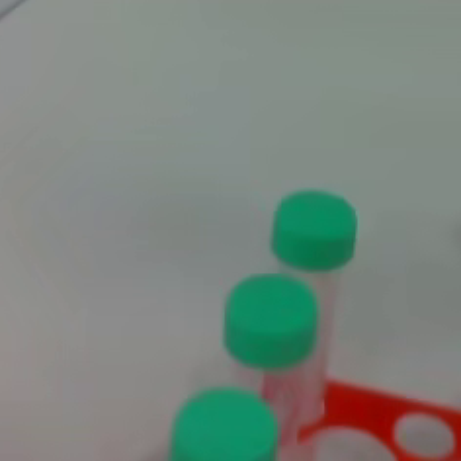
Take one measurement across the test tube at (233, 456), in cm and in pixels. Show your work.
True size ≈ 2.0 cm
Edges: (170, 456), (276, 456)
Apparent size = 276 - 170 = 106 px
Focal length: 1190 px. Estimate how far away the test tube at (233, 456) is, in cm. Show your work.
Distance = focal length * true size / apparent size = 1190 * 2.0 / 106 = 22.5 cm
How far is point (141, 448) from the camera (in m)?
0.373
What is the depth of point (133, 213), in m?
0.474
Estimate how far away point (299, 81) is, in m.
0.580
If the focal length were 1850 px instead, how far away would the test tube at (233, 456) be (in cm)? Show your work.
Distance = focal length * true size / apparent size = 1850 * 2.0 / 106 = 34.9 cm
